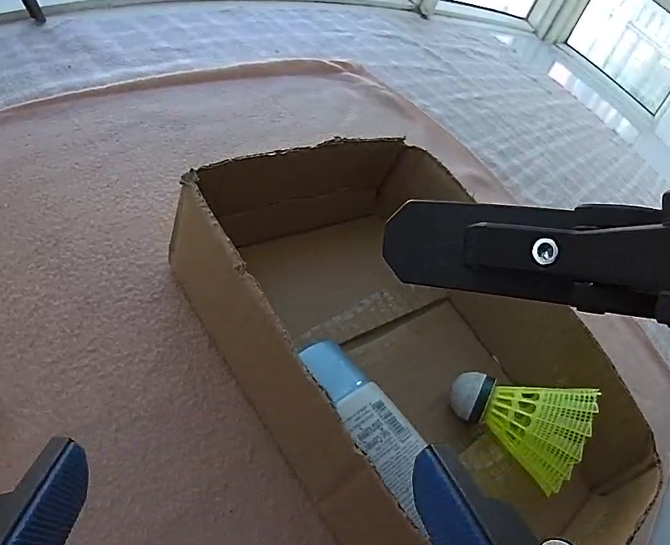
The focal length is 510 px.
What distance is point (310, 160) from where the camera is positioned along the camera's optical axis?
284 mm

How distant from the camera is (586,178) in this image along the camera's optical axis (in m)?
0.646

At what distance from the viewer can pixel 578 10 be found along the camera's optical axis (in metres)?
1.302

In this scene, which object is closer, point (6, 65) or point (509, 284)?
point (509, 284)

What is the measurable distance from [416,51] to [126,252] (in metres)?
0.592

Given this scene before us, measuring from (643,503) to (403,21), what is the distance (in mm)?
801

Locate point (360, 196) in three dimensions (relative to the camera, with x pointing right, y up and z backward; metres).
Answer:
(0.017, 0.051, -0.339)

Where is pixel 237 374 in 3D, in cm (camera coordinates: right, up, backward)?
(-4.5, -4.8, -23.4)

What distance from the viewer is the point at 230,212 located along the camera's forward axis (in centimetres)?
26.8

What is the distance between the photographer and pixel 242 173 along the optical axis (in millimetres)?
253

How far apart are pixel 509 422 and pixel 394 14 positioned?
77.7 cm

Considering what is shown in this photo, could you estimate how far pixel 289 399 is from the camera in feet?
0.651

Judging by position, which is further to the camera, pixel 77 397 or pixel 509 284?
pixel 77 397

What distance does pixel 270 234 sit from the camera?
30.0cm

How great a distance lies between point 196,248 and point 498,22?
125.1 cm

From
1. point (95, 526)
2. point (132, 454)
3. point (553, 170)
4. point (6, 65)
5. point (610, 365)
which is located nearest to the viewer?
point (95, 526)

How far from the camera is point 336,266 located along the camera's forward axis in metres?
0.310

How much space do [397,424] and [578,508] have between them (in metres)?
0.148

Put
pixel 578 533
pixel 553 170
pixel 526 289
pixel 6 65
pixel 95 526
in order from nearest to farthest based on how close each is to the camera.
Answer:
1. pixel 526 289
2. pixel 95 526
3. pixel 578 533
4. pixel 6 65
5. pixel 553 170

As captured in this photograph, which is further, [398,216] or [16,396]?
[16,396]

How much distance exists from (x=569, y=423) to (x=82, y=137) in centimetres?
34.5

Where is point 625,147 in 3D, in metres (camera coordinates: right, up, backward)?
(0.601, 0.258, -0.902)

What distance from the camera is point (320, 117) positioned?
0.439 m
